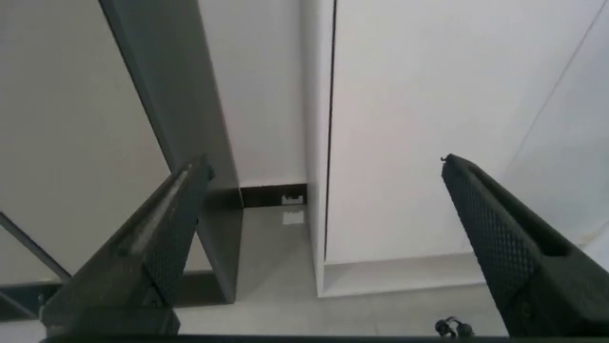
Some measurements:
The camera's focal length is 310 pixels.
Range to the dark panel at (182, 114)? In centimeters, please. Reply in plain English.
It's roughly 43.4 cm from the lens.
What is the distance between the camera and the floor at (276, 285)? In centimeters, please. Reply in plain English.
About 69.6 cm from the camera.
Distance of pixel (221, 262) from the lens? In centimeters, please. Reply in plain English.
Around 59.2 cm.
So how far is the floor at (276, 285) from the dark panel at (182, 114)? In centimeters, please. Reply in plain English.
Around 43.7 cm, point to point.
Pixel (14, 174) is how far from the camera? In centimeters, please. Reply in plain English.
The camera is 38.6 cm from pixel (14, 174).
